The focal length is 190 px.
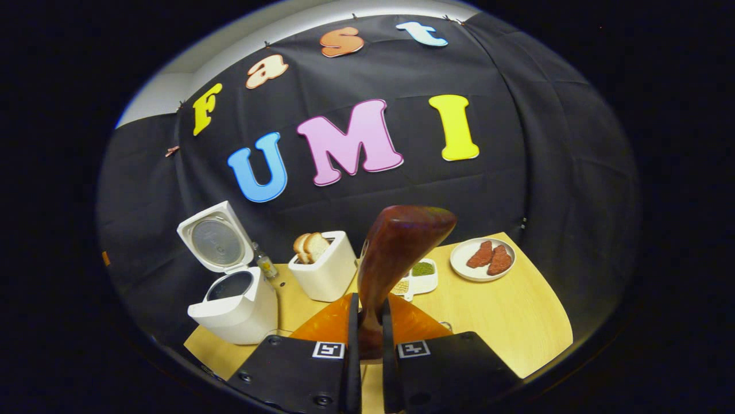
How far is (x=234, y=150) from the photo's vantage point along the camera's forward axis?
0.663m

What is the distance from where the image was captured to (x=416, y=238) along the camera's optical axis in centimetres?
7.7

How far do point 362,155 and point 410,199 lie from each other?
259mm

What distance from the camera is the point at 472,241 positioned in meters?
0.519

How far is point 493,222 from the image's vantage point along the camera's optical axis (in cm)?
67.6

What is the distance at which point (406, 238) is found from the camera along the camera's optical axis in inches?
3.04

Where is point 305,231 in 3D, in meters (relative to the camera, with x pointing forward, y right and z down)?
(0.783, -0.272, 0.101)

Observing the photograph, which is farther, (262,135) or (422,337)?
(262,135)

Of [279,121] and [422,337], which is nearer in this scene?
[422,337]

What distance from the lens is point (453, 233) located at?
0.710 m

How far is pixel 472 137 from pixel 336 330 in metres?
0.762

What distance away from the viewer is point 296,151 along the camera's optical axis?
661 millimetres

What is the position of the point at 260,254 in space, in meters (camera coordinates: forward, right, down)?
(0.632, -0.425, 0.196)

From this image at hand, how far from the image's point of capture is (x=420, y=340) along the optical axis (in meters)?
0.064

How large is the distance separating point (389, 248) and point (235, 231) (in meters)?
0.554

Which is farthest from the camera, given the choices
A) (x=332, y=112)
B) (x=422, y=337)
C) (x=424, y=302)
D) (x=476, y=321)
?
(x=332, y=112)

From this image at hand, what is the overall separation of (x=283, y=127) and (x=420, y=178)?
59.7 centimetres

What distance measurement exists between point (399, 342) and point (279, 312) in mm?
569

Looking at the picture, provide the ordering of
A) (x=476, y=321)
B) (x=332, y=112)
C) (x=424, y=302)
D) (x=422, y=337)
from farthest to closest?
(x=332, y=112)
(x=424, y=302)
(x=476, y=321)
(x=422, y=337)

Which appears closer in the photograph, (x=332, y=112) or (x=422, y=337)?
(x=422, y=337)

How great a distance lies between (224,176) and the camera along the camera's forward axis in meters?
0.695

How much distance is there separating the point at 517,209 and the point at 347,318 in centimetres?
89.6

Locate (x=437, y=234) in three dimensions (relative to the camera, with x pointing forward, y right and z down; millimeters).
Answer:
(77, 31, 12)
